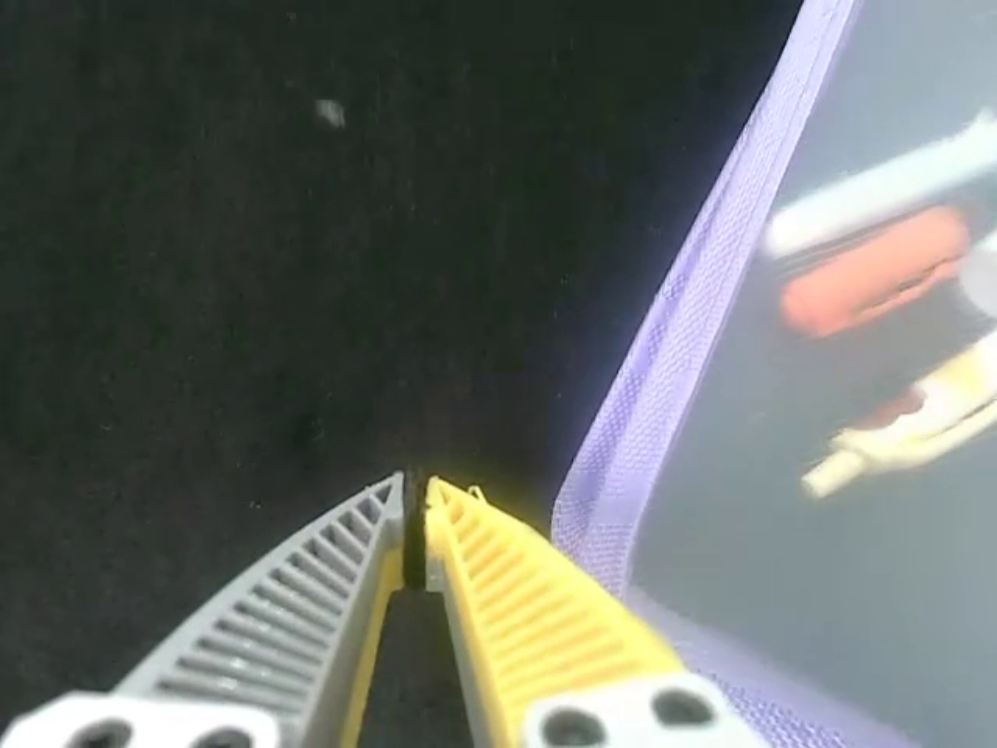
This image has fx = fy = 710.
The orange marker — real length? Reply in plain English.
It measures roughly 1.9 inches.
how wide the orange marker is? Reply in plain English.
Just about 0.7 inches.
